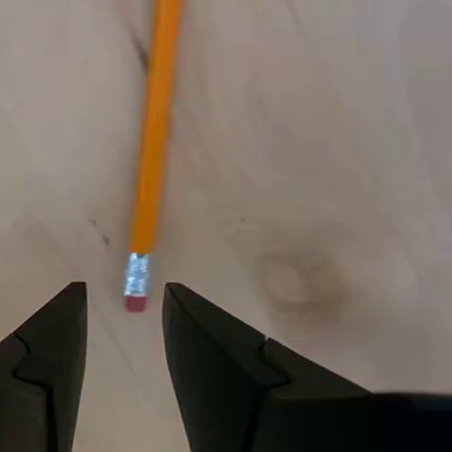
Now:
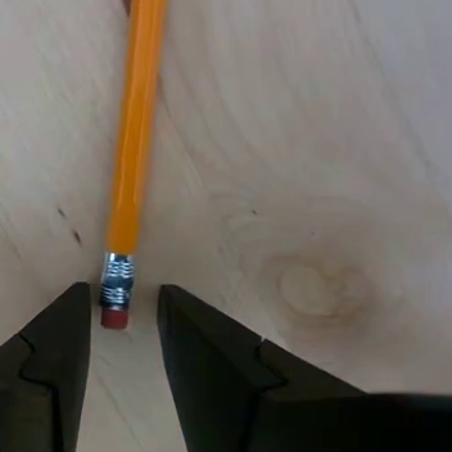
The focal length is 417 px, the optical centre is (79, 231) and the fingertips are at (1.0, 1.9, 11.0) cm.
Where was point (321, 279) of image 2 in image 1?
[299, 273]
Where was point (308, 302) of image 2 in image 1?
[289, 292]
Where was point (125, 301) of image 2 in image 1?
[143, 289]
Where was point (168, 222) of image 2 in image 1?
[178, 229]
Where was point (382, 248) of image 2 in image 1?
[344, 252]
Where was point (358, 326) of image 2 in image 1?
[331, 313]
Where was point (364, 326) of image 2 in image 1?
[335, 313]
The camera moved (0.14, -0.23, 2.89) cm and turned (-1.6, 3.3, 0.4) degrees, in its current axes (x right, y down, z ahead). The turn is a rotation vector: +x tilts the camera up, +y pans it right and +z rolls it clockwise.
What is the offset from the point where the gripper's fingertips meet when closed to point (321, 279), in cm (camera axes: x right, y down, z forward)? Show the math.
Same point in image 1: (299, 273)
Lens distortion: small
With the camera's turn undone = (299, 273) rotated by (1.6, -3.3, -0.4) degrees = (269, 259)
Parallax in x = 269 − 321 = -52 px
Pixels from centre = 269 − 79 = 190 px
Depth = (focal length × move right − pixels from centre × move ahead) / parallax = (417 × 0.14 − 190 × 2.89) / (-52) = (58.38 − 549.1) / (-52) = -490.72 / (-52) = 9.4 cm
Right of the camera = (x − centre x) × depth / focal length = (321 − 79) × 9.4 / 417 = 5.5 cm
Down from the camera = (y − centre y) × depth / focal length = (279 − 231) × 9.4 / 417 = 1.1 cm
From the fingertips = (right, down, depth) − fingertips = (5.5, 1.1, 9.4) − (1.0, 1.9, 11.0) = (4.5, -0.8, -1.6) cm
Between the fingers? maybe
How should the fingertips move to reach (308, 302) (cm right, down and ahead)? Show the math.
Same point in image 1: (289, 292)
Lens distortion: small
With the camera's turn undone = (289, 292) rotated by (1.6, -3.3, -0.4) degrees = (259, 277)
Parallax in x = 259 − 308 = -49 px
Pixels from centre = 259 − 79 = 180 px
Depth = (focal length × move right − pixels from centre × move ahead) / parallax = (417 × 0.14 − 180 × 2.89) / (-49) = (58.38 − 520.2) / (-49) = -461.82 / (-49) = 9.4 cm
Right of the camera = (x − centre x) × depth / focal length = (308 − 79) × 9.4 / 417 = 5.2 cm
Down from the camera = (y − centre y) × depth / focal length = (302 − 231) × 9.4 / 417 = 1.6 cm
From the fingertips = (right, down, depth) − fingertips = (5.2, 1.6, 9.4) − (1.0, 1.9, 11.0) = (4.2, -0.3, -1.6) cm
Between the fingers? maybe
